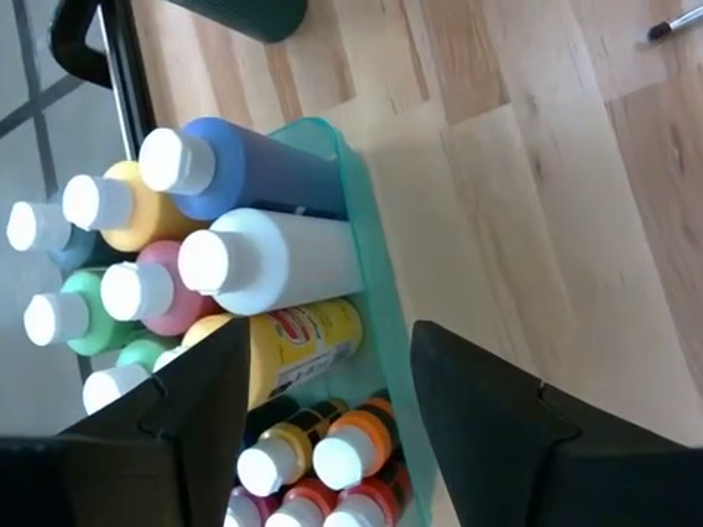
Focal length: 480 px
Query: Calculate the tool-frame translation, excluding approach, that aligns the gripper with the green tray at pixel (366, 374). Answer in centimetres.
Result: Aligning the claw with the green tray at pixel (366, 374) in the gripper's frame takes 4.1 cm to the right and 13.0 cm down.
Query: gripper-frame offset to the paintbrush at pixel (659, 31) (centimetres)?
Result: The TCP reaches the paintbrush at pixel (659, 31) after a tool-frame translation of 18.3 cm to the right, 8.8 cm up and 17.9 cm forward.
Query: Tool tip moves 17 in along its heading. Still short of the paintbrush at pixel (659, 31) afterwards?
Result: no
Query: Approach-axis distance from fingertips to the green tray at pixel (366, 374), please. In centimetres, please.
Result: Roughly 19.3 cm ahead of the tips.
